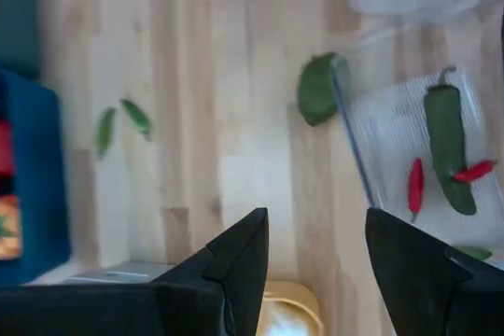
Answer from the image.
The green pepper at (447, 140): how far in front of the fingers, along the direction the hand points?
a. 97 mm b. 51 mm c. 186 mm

c.

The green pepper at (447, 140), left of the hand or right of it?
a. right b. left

a.

